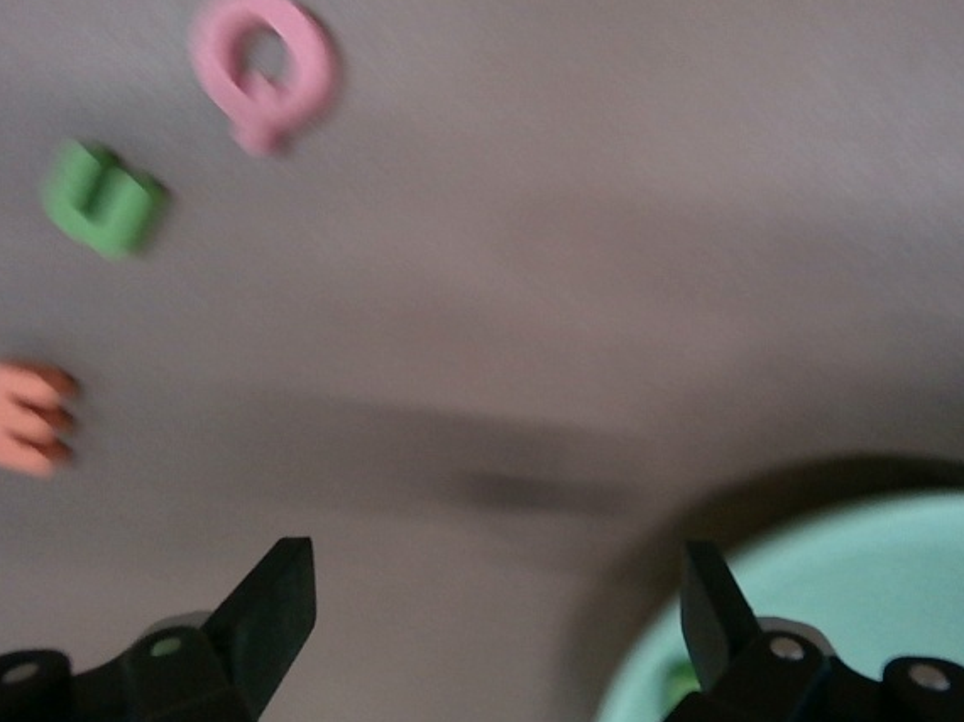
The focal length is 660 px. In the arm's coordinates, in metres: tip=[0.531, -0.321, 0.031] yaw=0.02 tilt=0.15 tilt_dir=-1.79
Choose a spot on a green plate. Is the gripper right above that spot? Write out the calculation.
Green plate: at (959, 577)
Spot straight below the gripper: (509, 504)
Error right in the image ≈ 0.136 m
Error up in the image ≈ -0.021 m
Image right, in the arm's axes = (cos(yaw), sin(yaw)) = (cos(0.02), sin(0.02)) = (1.000, 0.020)
Image up, in the arm's axes = (-sin(yaw), cos(yaw)) = (-0.020, 1.000)
Move = error right × image right + error up × image up = 0.136 × (1.000, 0.020) + (-0.021) × (-0.020, 1.000) = (0.136, -0.018) m
New position = tip + move = (0.531, -0.321) + (0.136, -0.018) = (0.667, -0.339) m
Length of the move = √(0.136² + (-0.018)²) = 0.137 m
Lined up (within 0.02 m)? 0.137 ≥ 0.02, so no
